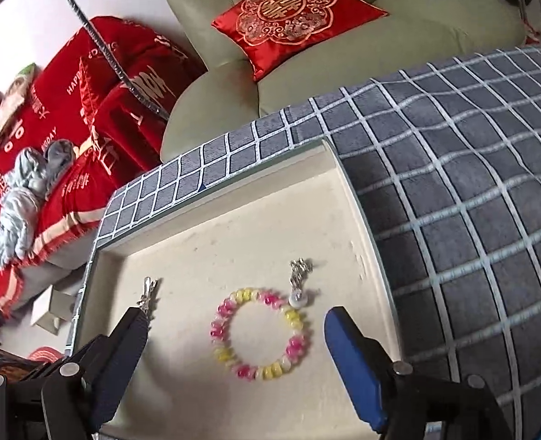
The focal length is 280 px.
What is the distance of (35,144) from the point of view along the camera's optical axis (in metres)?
1.22

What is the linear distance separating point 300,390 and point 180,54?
146.2cm

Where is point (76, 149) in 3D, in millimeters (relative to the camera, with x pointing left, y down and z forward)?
(1023, -400, 1225)

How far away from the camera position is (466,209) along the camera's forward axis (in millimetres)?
167

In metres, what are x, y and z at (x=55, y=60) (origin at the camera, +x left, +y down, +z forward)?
(1.098, -0.896, 1.002)

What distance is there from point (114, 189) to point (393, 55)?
910mm

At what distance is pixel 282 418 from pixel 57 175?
1.51 metres

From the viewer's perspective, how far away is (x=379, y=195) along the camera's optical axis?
207mm

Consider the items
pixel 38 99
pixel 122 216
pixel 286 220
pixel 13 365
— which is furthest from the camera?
pixel 38 99

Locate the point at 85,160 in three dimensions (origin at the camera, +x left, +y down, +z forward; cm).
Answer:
(76.8, -26.6, 99.4)

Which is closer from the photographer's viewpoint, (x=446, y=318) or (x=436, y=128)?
(x=446, y=318)

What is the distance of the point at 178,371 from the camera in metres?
0.19

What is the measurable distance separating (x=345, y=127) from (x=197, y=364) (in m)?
0.25

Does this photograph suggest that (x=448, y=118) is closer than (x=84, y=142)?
Yes

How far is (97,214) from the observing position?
36.44 inches

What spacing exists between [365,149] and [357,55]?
405 mm

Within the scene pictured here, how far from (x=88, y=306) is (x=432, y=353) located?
326 millimetres

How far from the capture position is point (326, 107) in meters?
0.30

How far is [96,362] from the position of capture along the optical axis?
6.7 centimetres

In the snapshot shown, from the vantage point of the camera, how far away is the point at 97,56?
864 mm

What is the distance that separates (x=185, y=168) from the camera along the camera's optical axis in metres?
0.37

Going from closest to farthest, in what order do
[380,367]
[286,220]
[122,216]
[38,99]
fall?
[380,367] < [286,220] < [122,216] < [38,99]

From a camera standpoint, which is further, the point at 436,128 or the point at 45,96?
the point at 45,96
